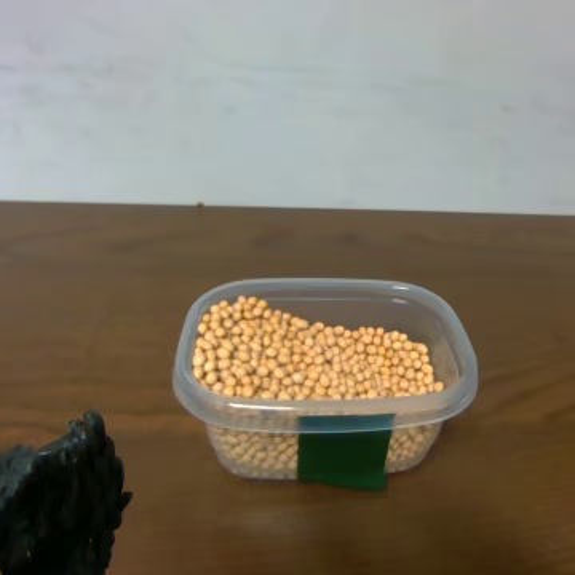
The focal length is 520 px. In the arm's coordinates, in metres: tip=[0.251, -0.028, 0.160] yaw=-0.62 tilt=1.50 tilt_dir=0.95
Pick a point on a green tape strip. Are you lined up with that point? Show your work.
Green tape strip: pixel (342, 452)
Spot straight below the gripper: below the image
Error right in the image ≈ -0.004 m
Error up in the image ≈ 0.125 m
Image right, in the arm's axes = (cos(yaw), sin(yaw)) = (cos(-0.62), sin(-0.62)) = (0.814, -0.581)
Image up, in the arm's axes = (-sin(yaw), cos(yaw)) = (0.581, 0.814)
Move = error right × image right + error up × image up = -0.004 × (0.814, -0.581) + 0.125 × (0.581, 0.814) = (0.069, 0.104) m
Target = tip + move = (0.251, -0.028) + (0.069, 0.104) = (0.320, 0.076) m
Length of the move = √(0.069² + 0.104²) = 0.125 m
Lined up (within 0.02 m)? 0.125 ≥ 0.02, so no
